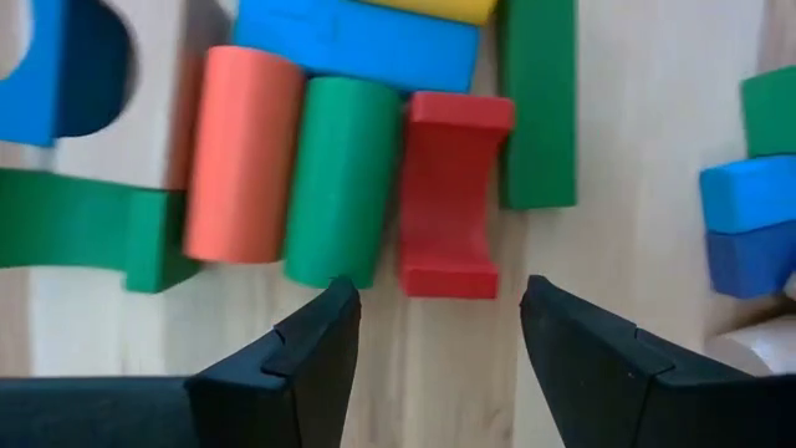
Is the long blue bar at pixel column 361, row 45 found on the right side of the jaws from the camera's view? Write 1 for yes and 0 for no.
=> 0
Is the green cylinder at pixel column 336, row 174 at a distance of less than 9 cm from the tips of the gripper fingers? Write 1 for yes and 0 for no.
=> 1
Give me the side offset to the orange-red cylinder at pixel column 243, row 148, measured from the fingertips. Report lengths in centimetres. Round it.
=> 5 cm left
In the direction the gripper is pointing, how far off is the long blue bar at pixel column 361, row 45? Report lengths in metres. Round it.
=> around 0.04 m
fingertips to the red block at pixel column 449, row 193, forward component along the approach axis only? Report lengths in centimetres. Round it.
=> around 3 cm
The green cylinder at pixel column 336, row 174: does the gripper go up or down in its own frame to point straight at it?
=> up
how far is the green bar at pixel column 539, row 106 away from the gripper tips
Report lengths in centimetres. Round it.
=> around 7 cm
